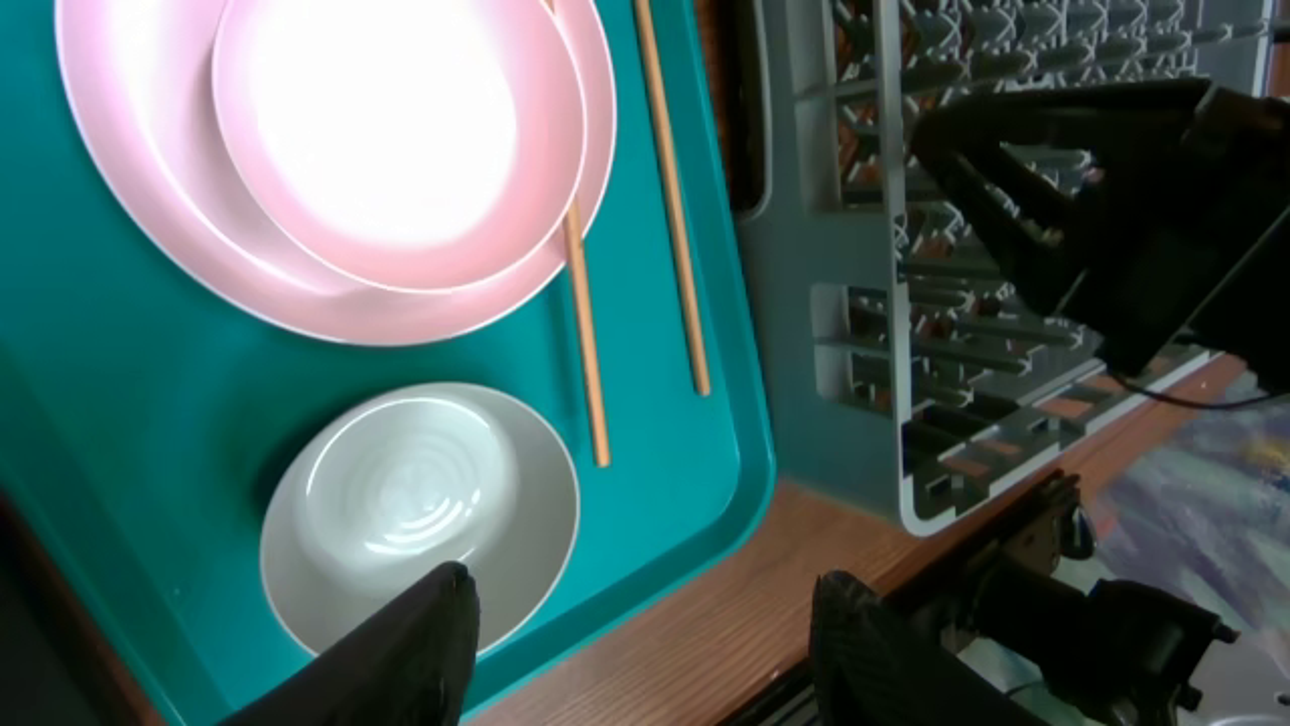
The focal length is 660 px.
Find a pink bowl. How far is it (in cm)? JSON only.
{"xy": [406, 130], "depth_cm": 25.6}
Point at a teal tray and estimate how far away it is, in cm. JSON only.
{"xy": [168, 396], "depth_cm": 23.8}
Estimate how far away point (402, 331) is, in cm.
25.5
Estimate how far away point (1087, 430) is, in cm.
38.6
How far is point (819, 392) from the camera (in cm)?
34.8
